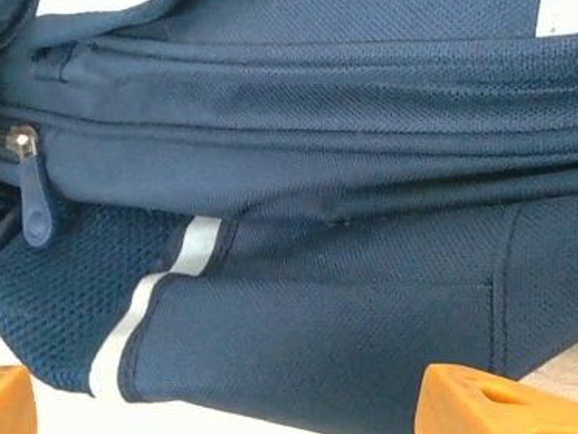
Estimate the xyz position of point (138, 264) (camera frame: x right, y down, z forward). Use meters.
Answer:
(-0.045, 0.014, 0.180)

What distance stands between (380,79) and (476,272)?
4.9 cm

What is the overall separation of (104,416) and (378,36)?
176 millimetres

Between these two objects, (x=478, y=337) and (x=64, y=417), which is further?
(x=64, y=417)

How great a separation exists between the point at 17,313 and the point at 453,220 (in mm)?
123

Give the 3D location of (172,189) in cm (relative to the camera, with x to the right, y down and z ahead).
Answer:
(-3.1, -0.7, 16.1)

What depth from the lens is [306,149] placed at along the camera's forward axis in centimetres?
14.7

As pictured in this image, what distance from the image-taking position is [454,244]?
0.482ft

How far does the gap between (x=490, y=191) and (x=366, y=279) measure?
3.6 cm

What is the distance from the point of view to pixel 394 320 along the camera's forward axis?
0.148 metres

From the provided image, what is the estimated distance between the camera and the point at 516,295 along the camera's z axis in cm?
13.9

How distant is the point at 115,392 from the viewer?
164mm

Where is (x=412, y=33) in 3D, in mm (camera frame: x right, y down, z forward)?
(27, -40, 132)

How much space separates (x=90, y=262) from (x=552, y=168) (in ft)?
0.416

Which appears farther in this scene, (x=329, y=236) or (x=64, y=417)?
(x=64, y=417)

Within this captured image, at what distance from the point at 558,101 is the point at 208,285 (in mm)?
97

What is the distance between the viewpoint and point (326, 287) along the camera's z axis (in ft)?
0.512

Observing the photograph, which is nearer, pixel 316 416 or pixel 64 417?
pixel 316 416

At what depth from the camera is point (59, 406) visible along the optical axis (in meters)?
0.241

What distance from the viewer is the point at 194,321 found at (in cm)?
16.6

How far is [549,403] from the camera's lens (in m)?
0.083
